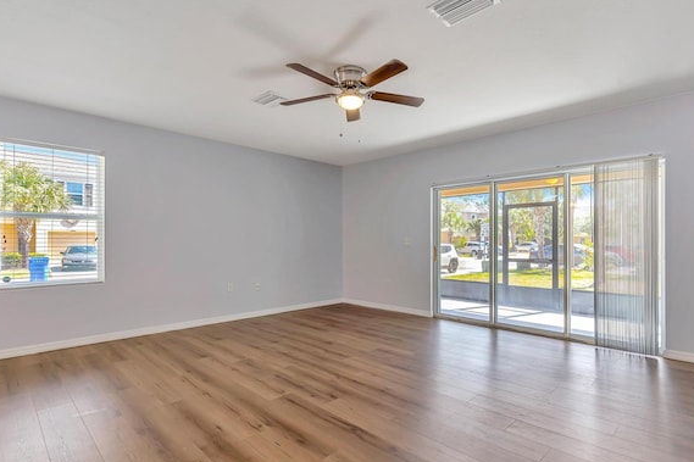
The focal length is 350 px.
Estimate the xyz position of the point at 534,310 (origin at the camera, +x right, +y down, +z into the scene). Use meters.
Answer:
(2.64, 1.12, 4.86)

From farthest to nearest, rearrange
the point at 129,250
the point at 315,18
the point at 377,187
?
the point at 377,187 > the point at 129,250 > the point at 315,18

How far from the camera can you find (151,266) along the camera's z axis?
492cm

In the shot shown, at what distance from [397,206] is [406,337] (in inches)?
101

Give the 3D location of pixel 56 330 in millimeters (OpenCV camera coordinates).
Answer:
(-3374, 1170, 4213)

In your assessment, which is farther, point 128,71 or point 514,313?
point 514,313

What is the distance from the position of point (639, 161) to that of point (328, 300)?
5285 millimetres

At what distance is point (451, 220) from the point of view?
228 inches

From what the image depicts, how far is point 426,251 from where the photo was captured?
19.6ft

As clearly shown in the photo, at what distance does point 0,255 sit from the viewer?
3.97 m

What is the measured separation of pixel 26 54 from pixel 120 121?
66.4 inches

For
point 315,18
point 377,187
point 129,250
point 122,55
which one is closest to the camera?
point 315,18

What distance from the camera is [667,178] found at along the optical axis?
3.72 metres

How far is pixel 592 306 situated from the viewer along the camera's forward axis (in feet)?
14.4

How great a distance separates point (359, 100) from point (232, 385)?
9.14 feet

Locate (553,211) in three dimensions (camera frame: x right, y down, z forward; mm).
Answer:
(2772, -259, 4661)

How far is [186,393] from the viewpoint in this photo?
2974mm

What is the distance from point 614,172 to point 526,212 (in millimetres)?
1120

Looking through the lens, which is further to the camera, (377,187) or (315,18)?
(377,187)

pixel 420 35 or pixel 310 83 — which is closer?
pixel 420 35

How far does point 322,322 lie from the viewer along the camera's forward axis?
5496 millimetres

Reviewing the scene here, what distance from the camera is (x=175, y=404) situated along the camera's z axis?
278 centimetres

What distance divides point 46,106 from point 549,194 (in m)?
6.28
